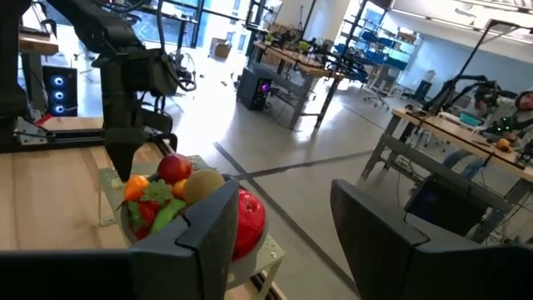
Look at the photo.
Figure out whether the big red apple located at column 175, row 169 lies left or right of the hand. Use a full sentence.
The big red apple located at column 175, row 169 lies to the gripper's left.
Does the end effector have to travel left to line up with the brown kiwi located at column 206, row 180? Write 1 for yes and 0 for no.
1
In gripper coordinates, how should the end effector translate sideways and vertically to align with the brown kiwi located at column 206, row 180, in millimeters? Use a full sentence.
The in-plane displacement from the gripper axis to the brown kiwi located at column 206, row 180 amounts to 85mm left and 100mm down.
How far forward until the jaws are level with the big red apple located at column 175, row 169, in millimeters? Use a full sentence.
In the pointing direction, the distance still to close between the jaws and the big red apple located at column 175, row 169 is 270mm.
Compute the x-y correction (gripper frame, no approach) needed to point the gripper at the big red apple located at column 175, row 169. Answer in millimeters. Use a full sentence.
In the gripper's frame, pointing the fingers straight at the big red apple located at column 175, row 169 calls for a shift of 145mm left and 114mm down.
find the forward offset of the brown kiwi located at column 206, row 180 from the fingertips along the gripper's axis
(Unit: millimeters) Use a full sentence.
The axial distance from the jaws to the brown kiwi located at column 206, row 180 is 207mm.
